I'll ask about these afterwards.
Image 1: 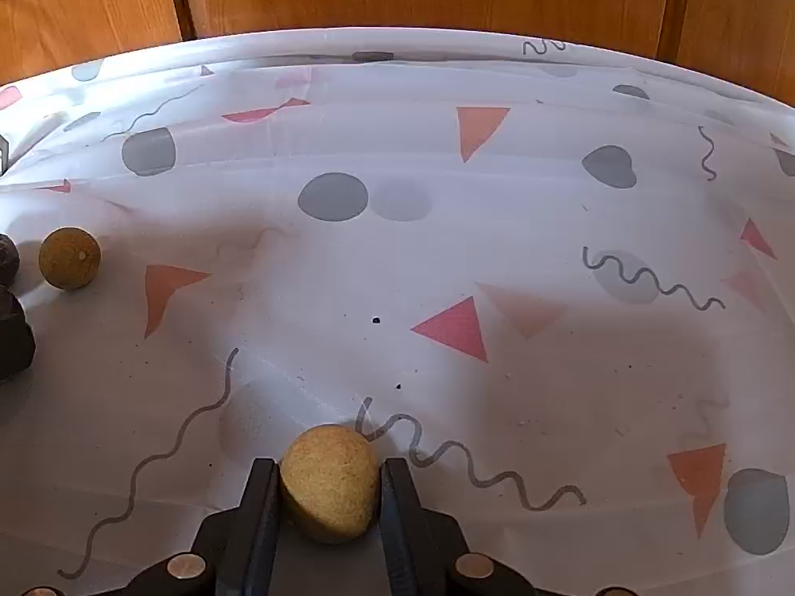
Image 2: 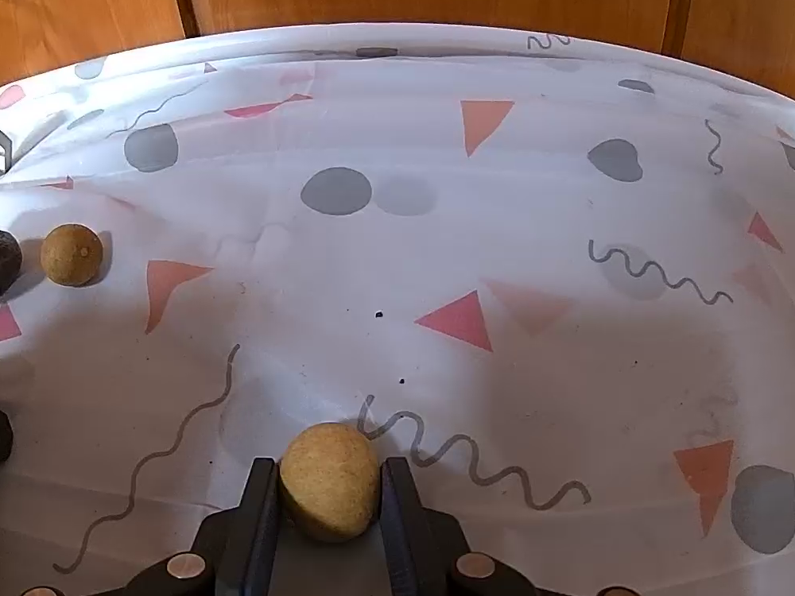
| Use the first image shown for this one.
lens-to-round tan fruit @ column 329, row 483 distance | 0.108 m |
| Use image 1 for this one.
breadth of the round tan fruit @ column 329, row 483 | 0.023 m |
